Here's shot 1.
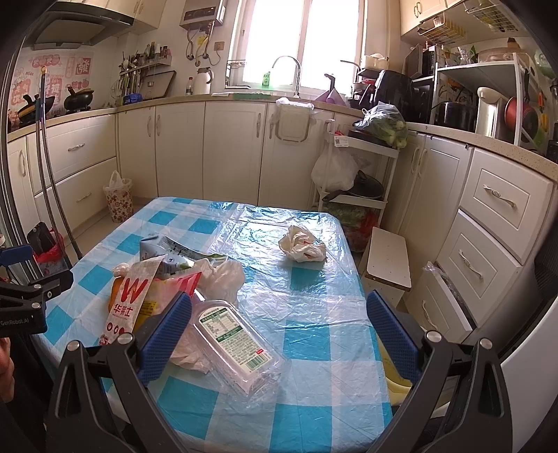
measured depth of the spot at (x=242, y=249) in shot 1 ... 38.3cm
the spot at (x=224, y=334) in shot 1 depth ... 16.9cm
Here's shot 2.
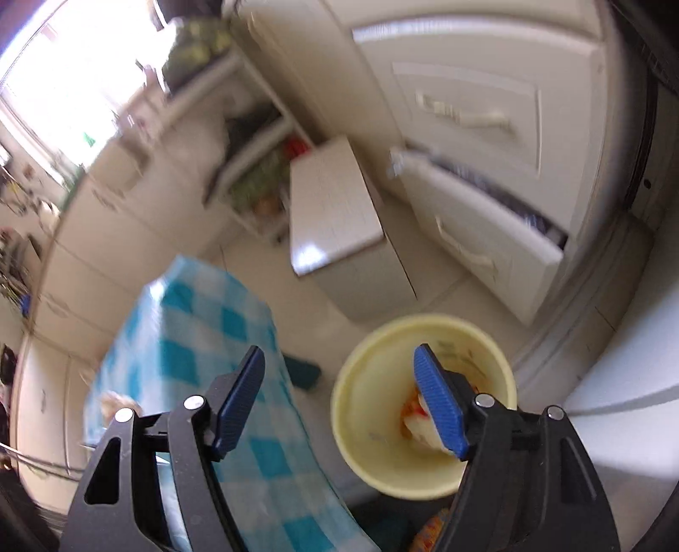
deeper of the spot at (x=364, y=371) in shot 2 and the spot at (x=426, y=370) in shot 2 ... the spot at (x=364, y=371) in shot 2
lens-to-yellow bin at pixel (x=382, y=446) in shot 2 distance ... 33.9cm
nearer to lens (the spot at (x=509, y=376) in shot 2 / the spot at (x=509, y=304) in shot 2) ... the spot at (x=509, y=376) in shot 2
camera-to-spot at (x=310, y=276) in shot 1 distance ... 33.9cm
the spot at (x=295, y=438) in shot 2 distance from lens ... 33.0cm
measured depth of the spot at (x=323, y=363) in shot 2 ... 63.7cm
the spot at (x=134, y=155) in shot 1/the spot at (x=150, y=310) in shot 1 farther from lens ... the spot at (x=134, y=155) in shot 1
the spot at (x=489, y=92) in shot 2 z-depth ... 16.7cm
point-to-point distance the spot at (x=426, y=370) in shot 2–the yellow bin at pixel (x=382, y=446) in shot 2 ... 32.6cm
